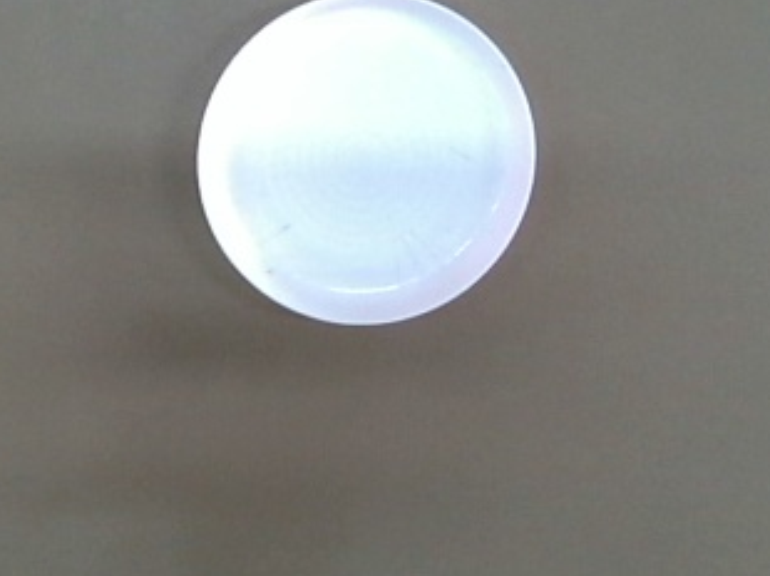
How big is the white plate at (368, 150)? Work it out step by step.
True size ≈ 18.6 cm
Edges: (247, 276), (486, 38)
Size in the image = sqrt((486 - 247)^2 + (276 - 38)^2) = 337 px
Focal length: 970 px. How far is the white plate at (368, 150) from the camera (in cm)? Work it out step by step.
Distance from the camera = focal length * true size / size in the image = 970 * 18.6 / 337 = 53.5 cm
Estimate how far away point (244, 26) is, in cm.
52.6
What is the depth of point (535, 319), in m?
0.572
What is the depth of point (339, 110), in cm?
53.5
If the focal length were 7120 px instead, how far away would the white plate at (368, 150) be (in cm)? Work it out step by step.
Distance from the camera = focal length * true size / size in the image = 7120 * 18.6 / 337 = 393.0 cm
